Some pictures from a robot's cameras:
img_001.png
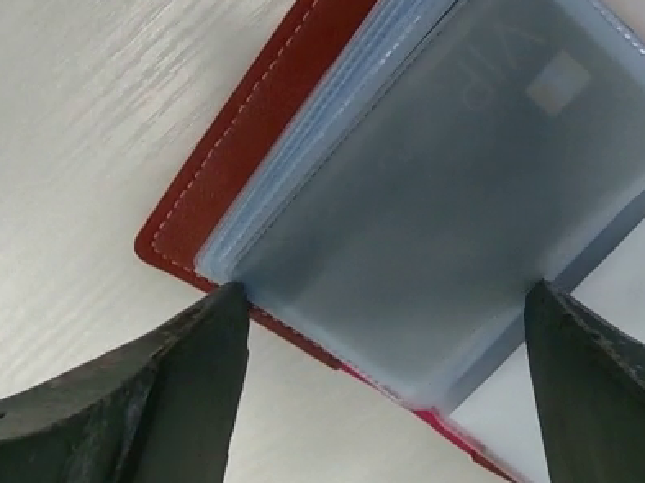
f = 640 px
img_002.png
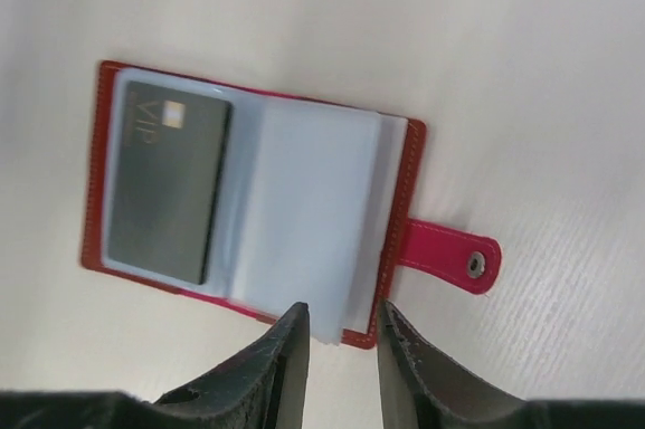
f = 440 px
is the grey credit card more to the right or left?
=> left
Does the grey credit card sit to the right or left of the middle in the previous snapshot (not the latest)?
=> right
